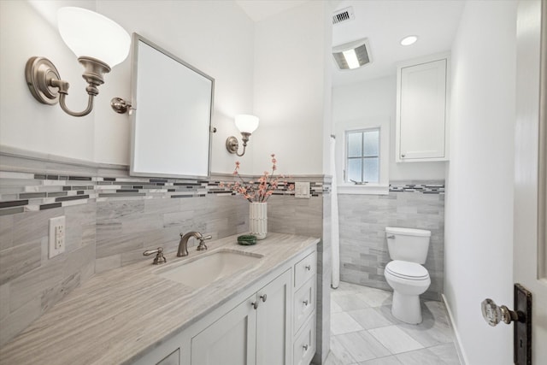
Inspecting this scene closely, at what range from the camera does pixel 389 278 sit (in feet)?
6.73

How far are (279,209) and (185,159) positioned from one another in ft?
2.72

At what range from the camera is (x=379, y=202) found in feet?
8.75

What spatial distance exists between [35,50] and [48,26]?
0.12 metres

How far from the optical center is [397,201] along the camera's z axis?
258cm

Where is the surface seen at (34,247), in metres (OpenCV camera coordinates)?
(-0.66, 0.18, 0.61)

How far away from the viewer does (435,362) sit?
1.57 meters

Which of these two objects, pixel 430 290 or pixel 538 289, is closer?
pixel 538 289

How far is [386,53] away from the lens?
2.29 metres

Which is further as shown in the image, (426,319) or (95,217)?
(426,319)

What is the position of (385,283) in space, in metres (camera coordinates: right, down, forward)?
(1.33, 1.19, 2.61)

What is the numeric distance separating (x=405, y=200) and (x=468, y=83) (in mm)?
1399

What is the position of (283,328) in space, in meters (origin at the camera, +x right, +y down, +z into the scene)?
(0.05, 0.76, 1.15)

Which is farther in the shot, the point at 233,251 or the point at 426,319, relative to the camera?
the point at 426,319

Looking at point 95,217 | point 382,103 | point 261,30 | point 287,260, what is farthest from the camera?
point 382,103

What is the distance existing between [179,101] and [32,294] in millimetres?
1013

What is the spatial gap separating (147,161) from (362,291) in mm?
2639

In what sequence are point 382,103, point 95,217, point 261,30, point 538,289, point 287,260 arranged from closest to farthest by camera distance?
point 538,289
point 95,217
point 287,260
point 261,30
point 382,103

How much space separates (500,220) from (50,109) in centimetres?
175

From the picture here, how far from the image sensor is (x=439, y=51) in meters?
2.23

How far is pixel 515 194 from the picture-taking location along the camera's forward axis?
1.84 ft

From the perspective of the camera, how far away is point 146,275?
36.0 inches

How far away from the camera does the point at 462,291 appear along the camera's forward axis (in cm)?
157
